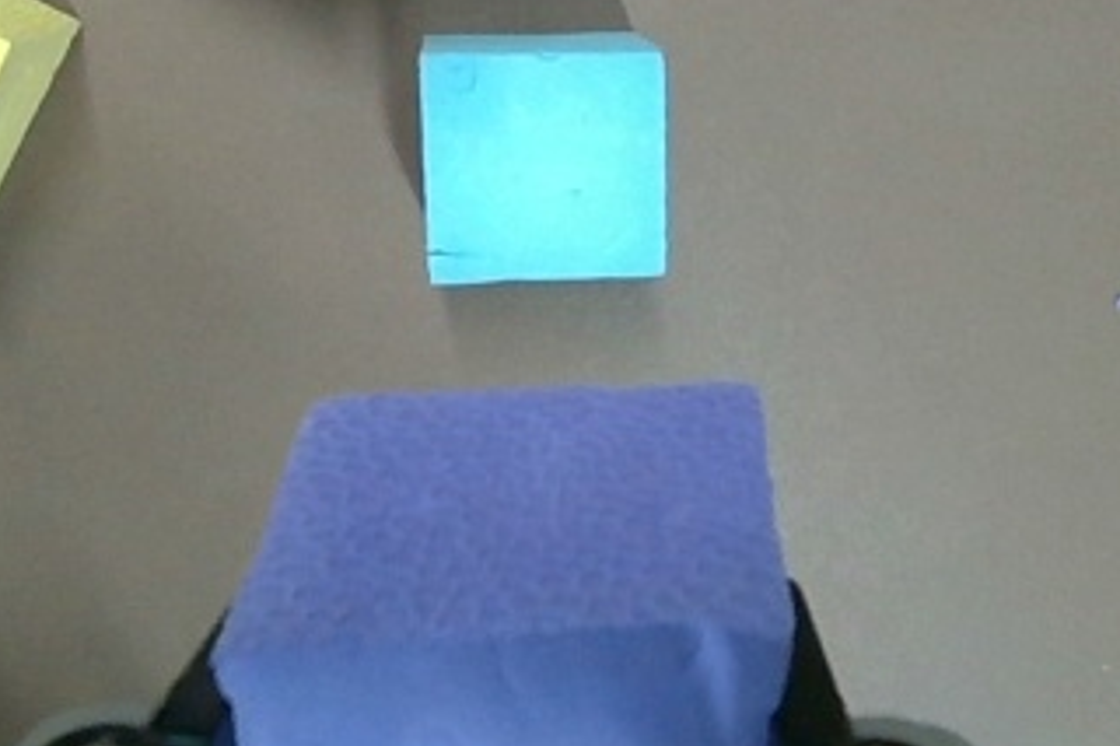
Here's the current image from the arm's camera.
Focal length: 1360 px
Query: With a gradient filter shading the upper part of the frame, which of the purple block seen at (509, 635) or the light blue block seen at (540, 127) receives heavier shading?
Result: The light blue block
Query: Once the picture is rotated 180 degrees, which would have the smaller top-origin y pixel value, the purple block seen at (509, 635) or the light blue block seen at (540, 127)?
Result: The purple block
